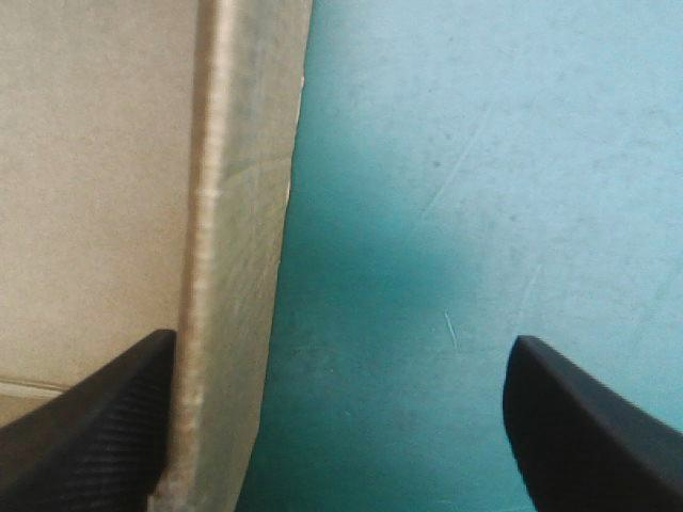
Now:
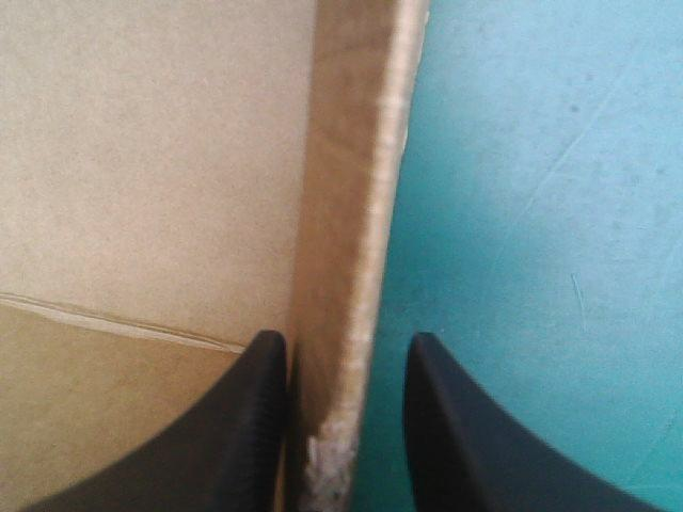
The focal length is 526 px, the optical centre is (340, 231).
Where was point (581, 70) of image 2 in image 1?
[440, 131]
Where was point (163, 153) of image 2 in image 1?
[48, 207]
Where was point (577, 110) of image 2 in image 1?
[439, 165]
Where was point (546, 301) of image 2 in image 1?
[424, 338]
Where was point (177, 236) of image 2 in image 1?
[64, 290]
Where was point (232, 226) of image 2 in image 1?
[121, 278]
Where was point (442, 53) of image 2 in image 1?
[319, 114]
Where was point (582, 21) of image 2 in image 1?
[438, 88]
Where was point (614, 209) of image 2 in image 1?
[476, 252]
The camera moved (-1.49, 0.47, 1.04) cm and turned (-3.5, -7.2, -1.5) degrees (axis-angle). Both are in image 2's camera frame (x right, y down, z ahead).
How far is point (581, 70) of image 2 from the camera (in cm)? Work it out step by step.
Same point in image 1: (440, 131)
Lens distortion: small
Without the rotation = (440, 131) rotated by (3.5, 7.2, 1.5) degrees = (516, 97)
Shift in x = 516 - 581 = -65 px
Pixels from centre = 516 - 340 = 176 px
Depth = (focal length · move right - pixels from centre · move ahead) / shift = (526 · (-1.49) - 176 · 1.04) / (-65) = (-783.74 - 183.04) / (-65) = -966.78 / (-65) = 14.9 cm
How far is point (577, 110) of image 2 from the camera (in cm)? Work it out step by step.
Same point in image 1: (439, 165)
Lens distortion: small
Without the rotation = (439, 165) rotated by (3.5, 7.2, 1.5) degrees = (513, 133)
Shift in x = 513 - 577 = -64 px
Pixels from centre = 513 - 340 = 173 px
Depth = (focal length · move right - pixels from centre · move ahead) / shift = (526 · (-1.49) - 173 · 1.04) / (-64) = (-783.74 - 179.92) / (-64) = -963.66 / (-64) = 15.1 cm
